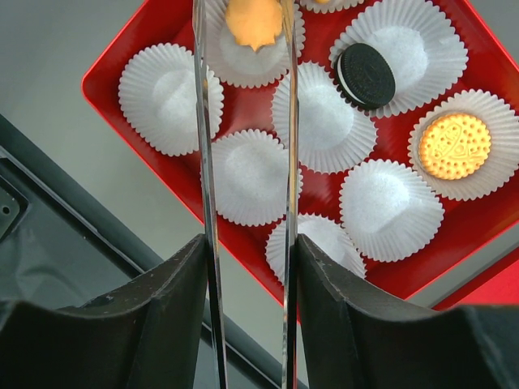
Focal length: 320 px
If a cover slid in from the right edge of the image, would the white paper cup at (392,214) be hidden after or before the orange chip cookie at (255,20)?
Answer:
before
Does the left side of the frame lie nearer to the tray at (473,223) than the right side does?
Answer:
no
